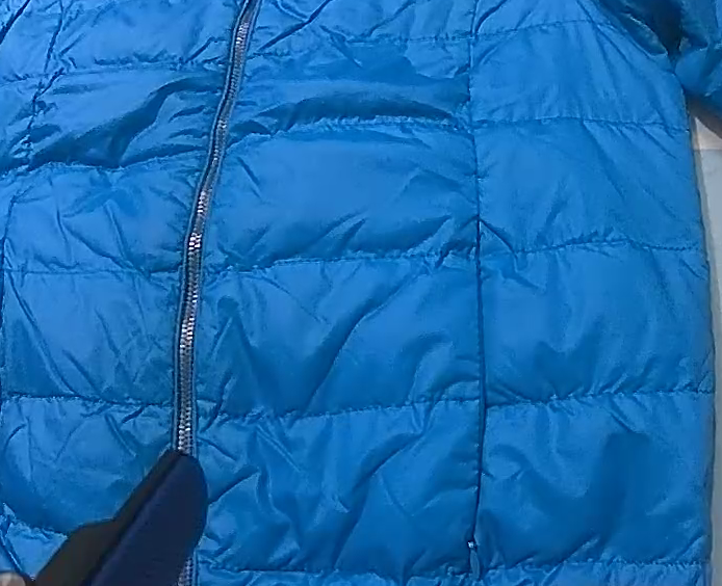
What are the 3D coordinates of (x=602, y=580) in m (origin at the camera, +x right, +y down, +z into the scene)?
(0.087, 0.109, 0.210)

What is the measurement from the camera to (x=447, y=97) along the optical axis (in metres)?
0.29

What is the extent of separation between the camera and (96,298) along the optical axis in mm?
293

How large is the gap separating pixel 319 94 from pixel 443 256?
0.11 m

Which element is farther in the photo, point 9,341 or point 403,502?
point 9,341

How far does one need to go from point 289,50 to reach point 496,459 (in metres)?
0.23

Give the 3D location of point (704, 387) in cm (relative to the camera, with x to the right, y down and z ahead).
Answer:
(13.4, 3.8, 22.5)

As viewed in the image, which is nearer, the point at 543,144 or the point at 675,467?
the point at 675,467

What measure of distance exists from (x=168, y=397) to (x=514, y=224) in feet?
0.55

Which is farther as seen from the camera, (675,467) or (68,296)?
(68,296)

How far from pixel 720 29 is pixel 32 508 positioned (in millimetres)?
413

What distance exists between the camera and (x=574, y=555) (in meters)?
0.22

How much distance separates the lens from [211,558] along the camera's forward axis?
245mm

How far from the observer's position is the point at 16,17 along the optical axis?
371 millimetres

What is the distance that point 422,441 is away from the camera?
9.51 inches

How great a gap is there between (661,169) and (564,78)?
0.217ft

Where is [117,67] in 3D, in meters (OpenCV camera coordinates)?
(-0.145, -0.128, 0.339)

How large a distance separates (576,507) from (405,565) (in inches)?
2.71

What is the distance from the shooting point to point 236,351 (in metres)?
0.27

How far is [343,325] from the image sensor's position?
263 mm

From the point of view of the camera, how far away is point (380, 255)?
0.27 m
